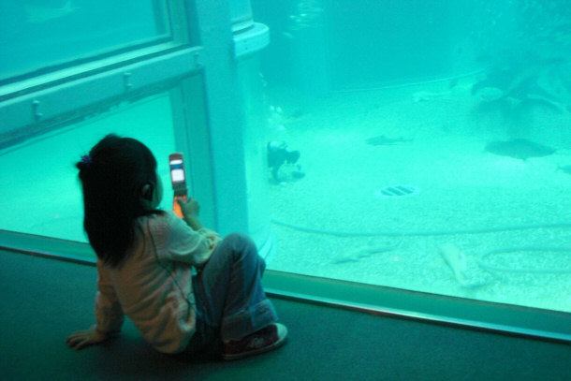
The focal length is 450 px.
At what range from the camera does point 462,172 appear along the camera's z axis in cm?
953

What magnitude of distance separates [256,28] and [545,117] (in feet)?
32.9

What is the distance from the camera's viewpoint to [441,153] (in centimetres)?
1101

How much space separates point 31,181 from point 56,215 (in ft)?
1.90

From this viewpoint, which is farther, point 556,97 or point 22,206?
point 556,97

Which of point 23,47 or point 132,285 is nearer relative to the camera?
point 132,285

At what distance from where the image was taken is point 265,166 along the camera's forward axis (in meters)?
5.82

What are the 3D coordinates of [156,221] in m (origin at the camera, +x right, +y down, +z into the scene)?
(-0.34, 0.08, 1.18)

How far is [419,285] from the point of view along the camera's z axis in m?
5.46

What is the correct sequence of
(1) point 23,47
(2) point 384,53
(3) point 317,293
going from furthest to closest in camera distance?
(2) point 384,53, (1) point 23,47, (3) point 317,293

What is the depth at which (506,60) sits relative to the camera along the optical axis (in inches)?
486

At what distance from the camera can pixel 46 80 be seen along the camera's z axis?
7.49 feet

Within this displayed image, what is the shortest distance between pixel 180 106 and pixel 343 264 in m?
3.54

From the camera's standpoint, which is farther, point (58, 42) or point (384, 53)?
point (384, 53)

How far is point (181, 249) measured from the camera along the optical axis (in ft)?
4.02

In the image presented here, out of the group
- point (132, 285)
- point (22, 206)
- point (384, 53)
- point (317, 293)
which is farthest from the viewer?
point (384, 53)

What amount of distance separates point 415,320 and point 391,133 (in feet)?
40.3

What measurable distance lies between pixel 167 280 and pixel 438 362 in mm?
808

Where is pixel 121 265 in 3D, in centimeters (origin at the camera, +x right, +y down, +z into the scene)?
(-44, 20, 120)

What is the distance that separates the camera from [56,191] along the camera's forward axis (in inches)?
151

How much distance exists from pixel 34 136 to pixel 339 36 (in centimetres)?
2368

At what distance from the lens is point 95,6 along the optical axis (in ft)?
10.7

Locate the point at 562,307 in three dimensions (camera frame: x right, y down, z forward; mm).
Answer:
(2738, 1158, 4484)
